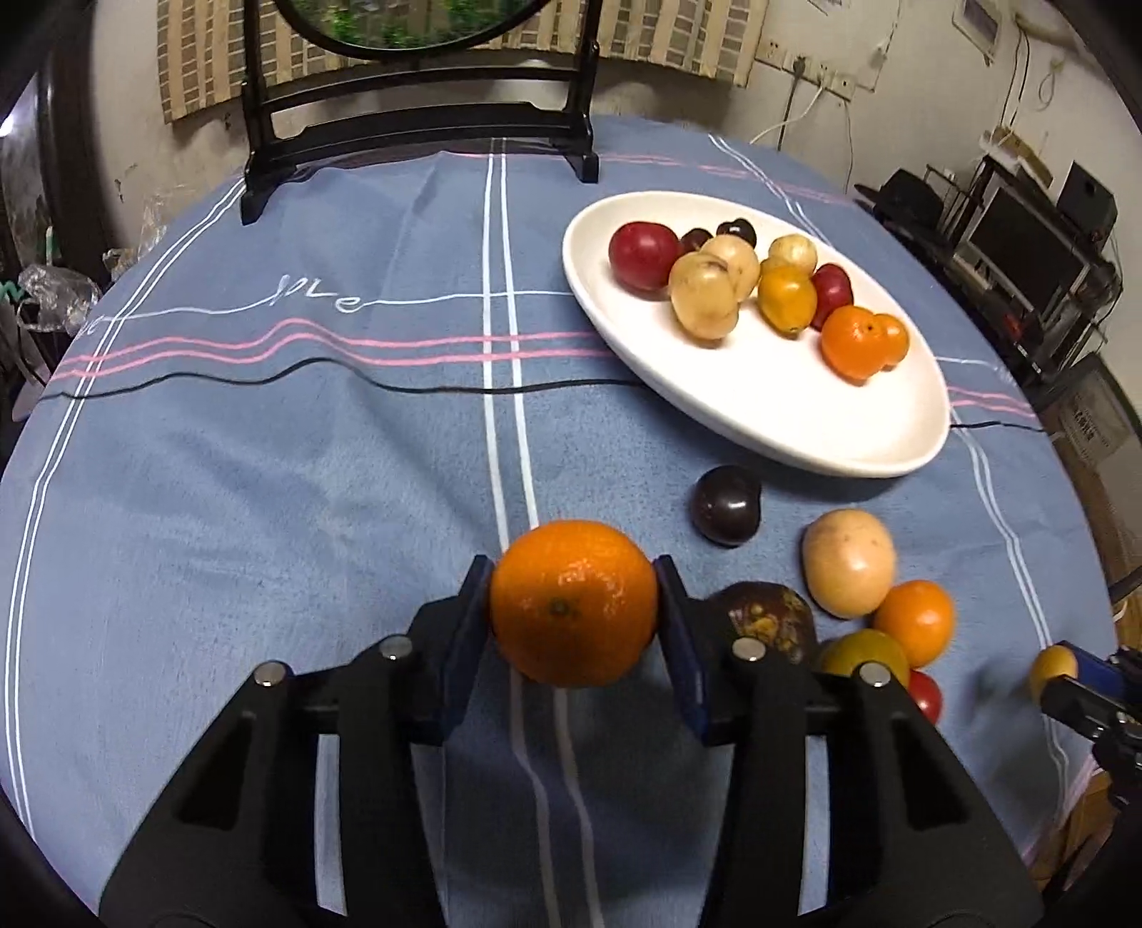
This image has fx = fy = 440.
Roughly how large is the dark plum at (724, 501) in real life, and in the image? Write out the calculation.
True size: about 3.2 cm
Edge pixels: (723, 547), (725, 465)
Size in pixels = sqrt((725 - 723)^2 + (547 - 465)^2) = 82 px
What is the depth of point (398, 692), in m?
0.07
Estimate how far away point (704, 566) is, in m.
0.16
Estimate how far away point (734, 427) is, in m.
0.16
